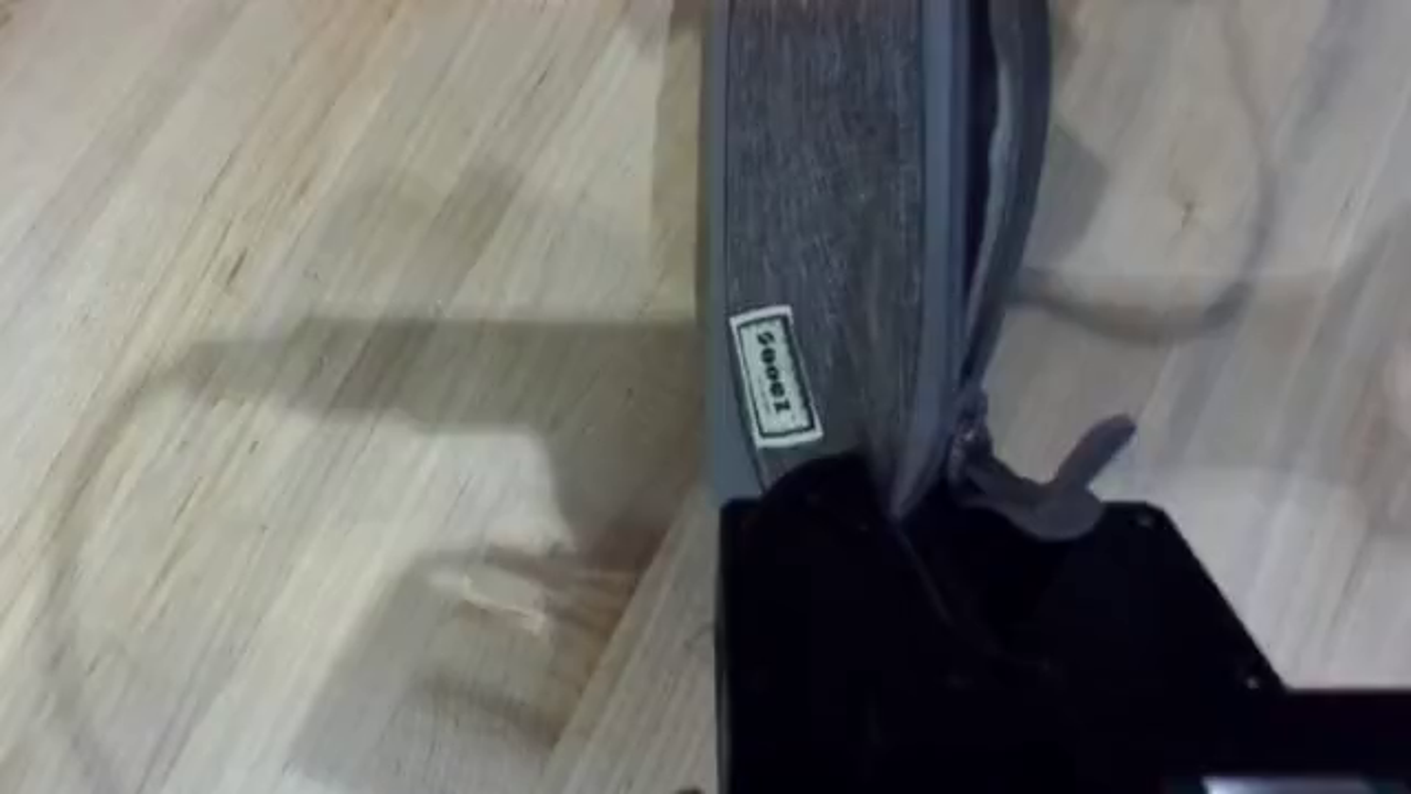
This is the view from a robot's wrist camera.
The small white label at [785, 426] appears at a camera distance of 19.6 cm.
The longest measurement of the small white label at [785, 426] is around 3.4 cm.
